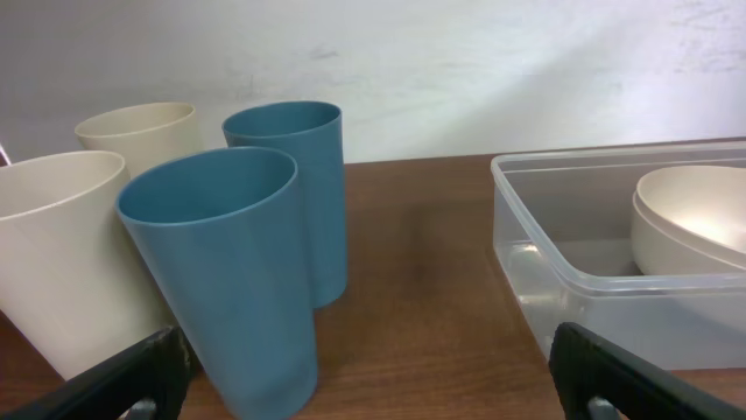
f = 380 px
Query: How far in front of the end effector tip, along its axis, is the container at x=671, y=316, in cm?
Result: Looks like 10.8 cm.
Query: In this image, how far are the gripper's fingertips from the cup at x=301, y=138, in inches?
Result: 7.8 in.
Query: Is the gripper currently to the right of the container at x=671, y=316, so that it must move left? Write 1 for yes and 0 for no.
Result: 0
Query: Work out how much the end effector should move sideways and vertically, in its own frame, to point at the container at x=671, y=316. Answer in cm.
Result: Move the gripper 18.4 cm to the right and 8.8 cm down.
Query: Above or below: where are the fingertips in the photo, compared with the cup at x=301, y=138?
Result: In the photo, the fingertips are below the cup at x=301, y=138.
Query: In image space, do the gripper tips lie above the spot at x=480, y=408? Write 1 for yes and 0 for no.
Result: 1.
